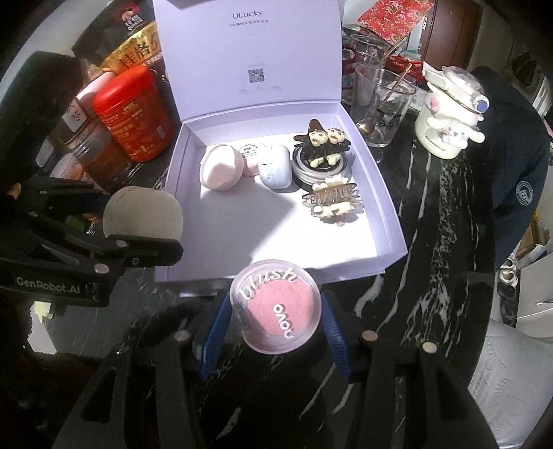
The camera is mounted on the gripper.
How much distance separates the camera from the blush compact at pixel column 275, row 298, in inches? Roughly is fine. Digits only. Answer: 4
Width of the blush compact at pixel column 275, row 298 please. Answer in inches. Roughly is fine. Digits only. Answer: 2
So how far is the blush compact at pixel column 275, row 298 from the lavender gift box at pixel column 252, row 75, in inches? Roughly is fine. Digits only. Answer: 10
